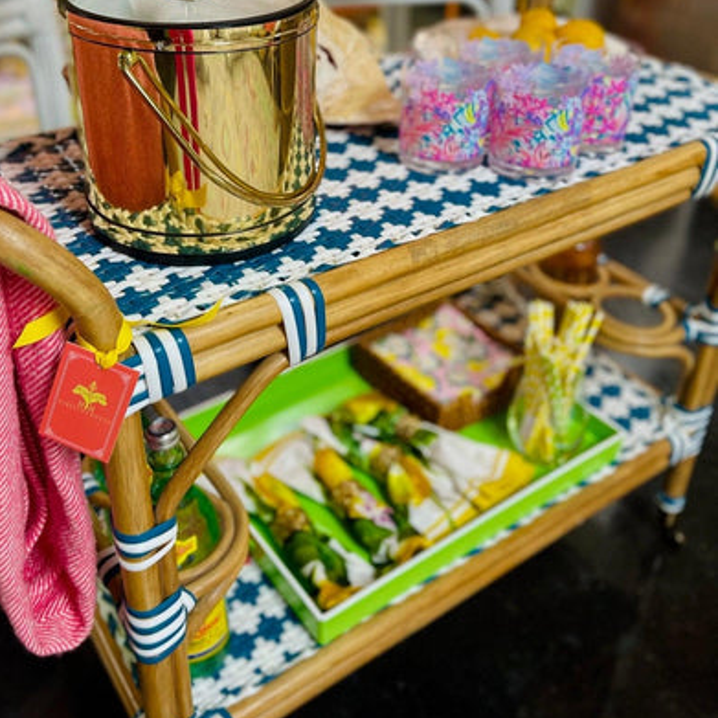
Give an estimate of the overall length of the green glass bottle. Answer: About 23.6 cm
Pick the nearer of the brass ice bucket and the green glass bottle. Answer: The brass ice bucket
